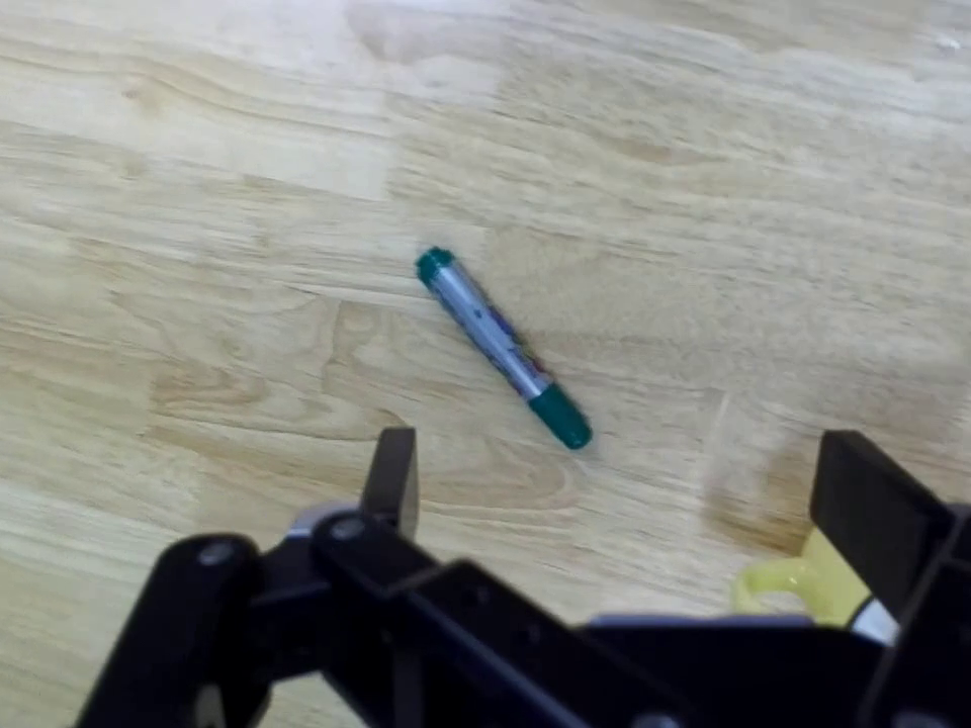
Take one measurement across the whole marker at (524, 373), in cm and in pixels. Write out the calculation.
Actual span ~ 11.9 cm
Edge pixels: (424, 252), (585, 446)
Apparent span = sqrt((585 - 424)**2 + (446 - 252)**2) = 252 px
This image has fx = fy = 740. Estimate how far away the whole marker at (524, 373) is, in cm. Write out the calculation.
Depth = focal length * actual span / apparent span = 740 * 11.9 / 252 = 34.9 cm
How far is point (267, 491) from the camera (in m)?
0.405
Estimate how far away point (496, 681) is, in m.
0.080
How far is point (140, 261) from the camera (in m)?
0.391
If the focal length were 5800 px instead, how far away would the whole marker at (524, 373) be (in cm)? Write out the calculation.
Depth = focal length * actual span / apparent span = 5800 * 11.9 / 252 = 273.9 cm
